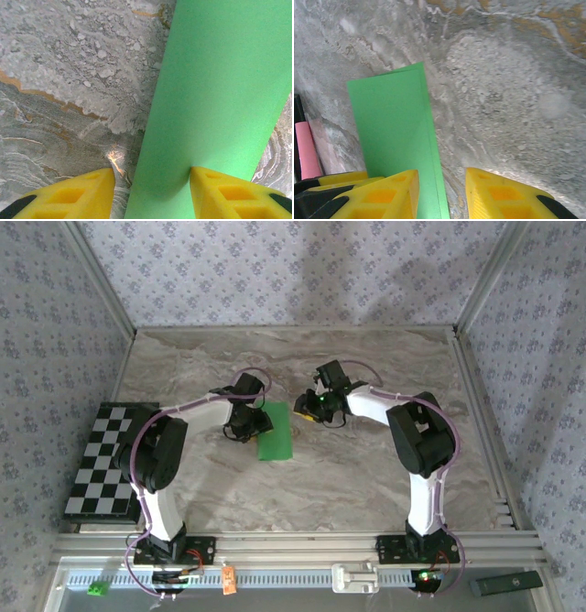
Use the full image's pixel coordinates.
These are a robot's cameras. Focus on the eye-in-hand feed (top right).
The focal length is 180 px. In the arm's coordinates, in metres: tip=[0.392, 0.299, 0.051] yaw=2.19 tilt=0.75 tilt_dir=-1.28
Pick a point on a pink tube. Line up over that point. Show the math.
Pink tube: pixel (307, 151)
Where the gripper would land: (474, 155)
Error right in the image ≈ -0.382 m
Error up in the image ≈ -0.104 m, ignoring height (the point only appears above the landing spot because of the viewpoint)
Image right, in the arm's axes = (cos(yaw), sin(yaw)) = (cos(2.19), sin(2.19)) = (-0.580, 0.814)
Image up, in the arm's axes = (-sin(yaw), cos(yaw)) = (-0.814, -0.580)
Move = error right · image right + error up · image up = -0.382 · (-0.580, 0.814) + (-0.104) · (-0.814, -0.580) = (0.306, -0.251) m
New position = tip + move = (0.392, 0.299) + (0.306, -0.251) = (0.698, 0.048) m
Length of the move = √(0.306² + (-0.251)²) = 0.396 m
Lined up already (within 0.02 m)? 0.396 ≥ 0.02, so no
